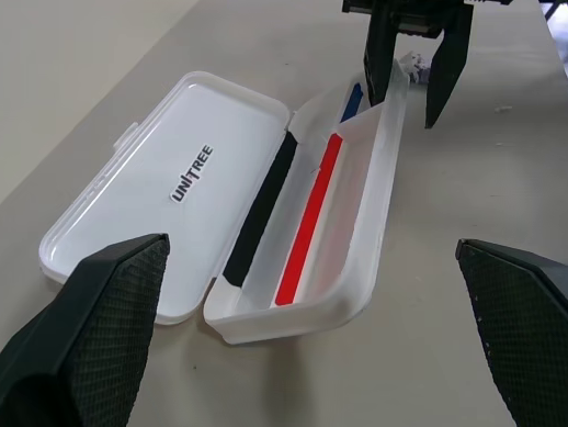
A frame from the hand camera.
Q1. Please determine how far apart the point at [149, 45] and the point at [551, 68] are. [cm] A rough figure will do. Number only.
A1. 36

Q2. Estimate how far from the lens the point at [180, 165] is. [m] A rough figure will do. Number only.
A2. 0.25

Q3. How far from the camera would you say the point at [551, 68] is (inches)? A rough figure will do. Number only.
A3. 14

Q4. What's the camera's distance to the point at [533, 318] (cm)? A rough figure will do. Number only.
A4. 7

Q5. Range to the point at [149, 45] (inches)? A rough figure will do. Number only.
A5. 16

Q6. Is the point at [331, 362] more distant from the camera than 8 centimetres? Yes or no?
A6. Yes.

